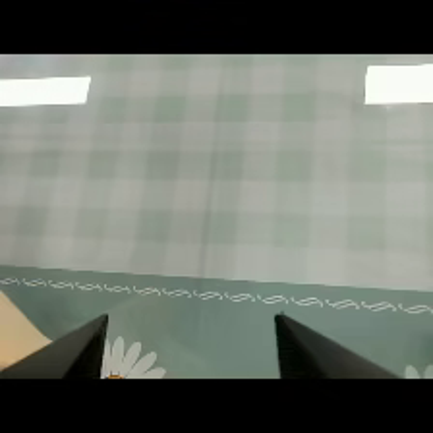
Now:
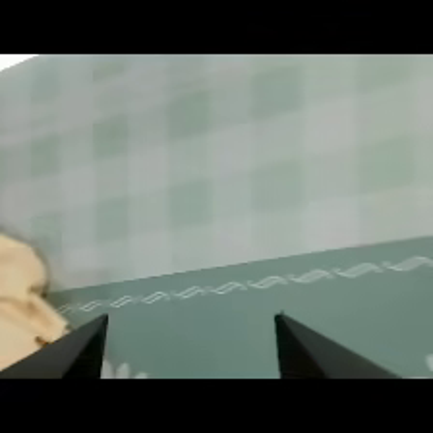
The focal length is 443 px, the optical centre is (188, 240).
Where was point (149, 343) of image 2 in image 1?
[163, 329]
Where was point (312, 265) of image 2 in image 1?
[309, 294]
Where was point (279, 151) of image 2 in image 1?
[301, 209]
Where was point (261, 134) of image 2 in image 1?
[291, 195]
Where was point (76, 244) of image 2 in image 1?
[120, 239]
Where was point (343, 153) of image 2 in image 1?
[346, 221]
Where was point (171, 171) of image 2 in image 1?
[216, 203]
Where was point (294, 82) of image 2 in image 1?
[322, 167]
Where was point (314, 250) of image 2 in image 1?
[313, 283]
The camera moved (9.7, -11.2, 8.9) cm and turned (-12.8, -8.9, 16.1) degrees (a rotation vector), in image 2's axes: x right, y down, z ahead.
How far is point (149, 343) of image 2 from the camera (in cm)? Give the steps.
In image 1: (163, 329)
Lens distortion: small
With the camera's turn undone = (163, 329) rotated by (12.8, 8.9, -16.1) degrees = (243, 224)
Shift in y = 224 - 343 = -119 px
Pixels from centre = 224 - 240 = -16 px
Depth = (focal length × move down - pixels from centre × move ahead) / shift = (443 × (-11.2) - (-16) × 8.9) / (-119) = (-4961.6 - (-142.4)) / (-119) = -4819.2 / (-119) = 40.5 cm
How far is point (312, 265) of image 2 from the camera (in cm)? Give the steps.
In image 1: (309, 294)
Lens distortion: small
With the camera's turn undone = (309, 294) rotated by (12.8, 8.9, -16.1) degrees = (384, 148)
Shift in y = 148 - 265 = -117 px
Pixels from centre = 148 - 240 = -92 px
Depth = (focal length × move down - pixels from centre × move ahead) / shift = (443 × (-11.2) - (-92) × 8.9) / (-117) = (-4961.6 - (-818.8)) / (-117) = -4142.8 / (-117) = 35.4 cm
